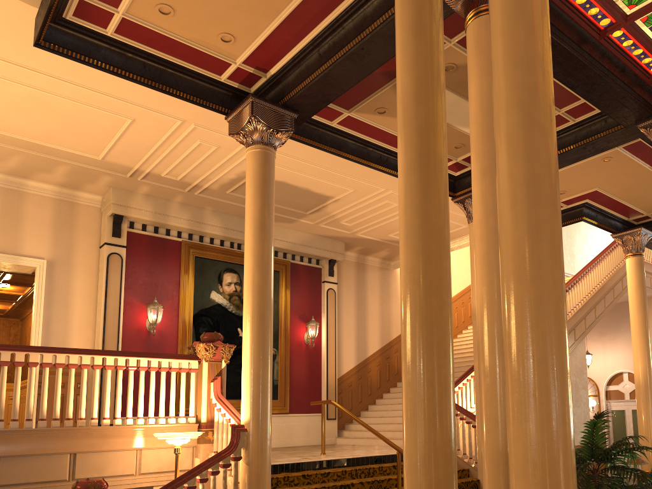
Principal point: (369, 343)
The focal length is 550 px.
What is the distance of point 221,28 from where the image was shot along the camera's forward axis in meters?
5.80

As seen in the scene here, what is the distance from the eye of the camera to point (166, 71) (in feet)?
20.9

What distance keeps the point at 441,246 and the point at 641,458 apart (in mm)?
9541

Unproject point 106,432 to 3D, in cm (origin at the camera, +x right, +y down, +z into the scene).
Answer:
(-303, 103, 640)

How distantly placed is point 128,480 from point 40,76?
16.4 ft

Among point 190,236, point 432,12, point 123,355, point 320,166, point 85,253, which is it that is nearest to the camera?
point 432,12

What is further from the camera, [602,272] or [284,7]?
[602,272]

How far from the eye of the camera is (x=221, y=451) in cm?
603

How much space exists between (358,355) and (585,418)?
5837mm

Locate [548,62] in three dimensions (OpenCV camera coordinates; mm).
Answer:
(1007, -1613, 3184)

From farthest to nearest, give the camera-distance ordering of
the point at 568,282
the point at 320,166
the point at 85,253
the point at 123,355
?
the point at 568,282, the point at 85,253, the point at 320,166, the point at 123,355

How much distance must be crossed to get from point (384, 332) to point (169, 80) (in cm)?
918

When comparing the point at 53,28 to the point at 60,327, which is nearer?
the point at 53,28

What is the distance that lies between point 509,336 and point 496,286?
47.8 inches

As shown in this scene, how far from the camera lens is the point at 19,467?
5.85m

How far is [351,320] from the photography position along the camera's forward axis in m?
14.0

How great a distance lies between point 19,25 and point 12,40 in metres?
0.31

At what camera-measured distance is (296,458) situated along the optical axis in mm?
8499

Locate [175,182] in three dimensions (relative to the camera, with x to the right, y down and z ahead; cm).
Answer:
(-347, -283, 976)

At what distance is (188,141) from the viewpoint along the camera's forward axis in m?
8.36

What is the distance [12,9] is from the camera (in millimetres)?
5621

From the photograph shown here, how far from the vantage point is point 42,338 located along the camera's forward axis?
9466mm

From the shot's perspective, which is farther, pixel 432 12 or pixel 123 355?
pixel 123 355
